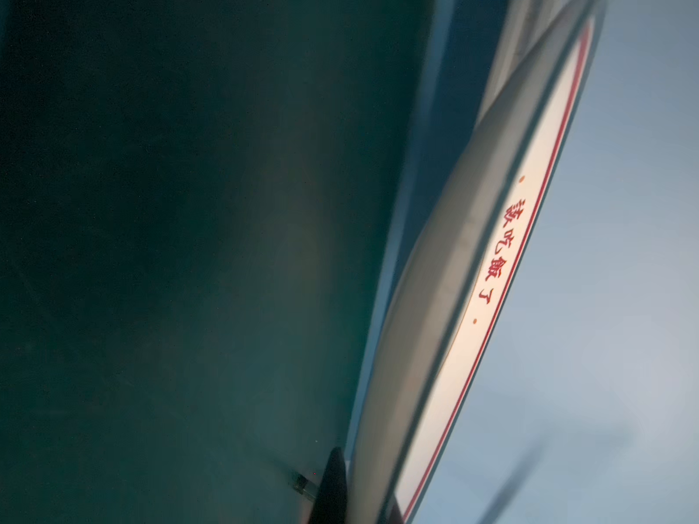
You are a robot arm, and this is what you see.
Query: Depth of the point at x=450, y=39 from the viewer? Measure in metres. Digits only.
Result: 0.261
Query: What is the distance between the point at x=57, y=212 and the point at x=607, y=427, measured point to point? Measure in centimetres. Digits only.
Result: 43.4
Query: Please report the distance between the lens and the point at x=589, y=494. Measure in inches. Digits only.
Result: 12.1
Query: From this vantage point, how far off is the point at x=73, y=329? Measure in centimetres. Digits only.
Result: 9.4
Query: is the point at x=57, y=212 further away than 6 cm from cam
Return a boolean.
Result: True
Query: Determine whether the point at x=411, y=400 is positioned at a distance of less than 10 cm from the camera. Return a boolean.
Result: True
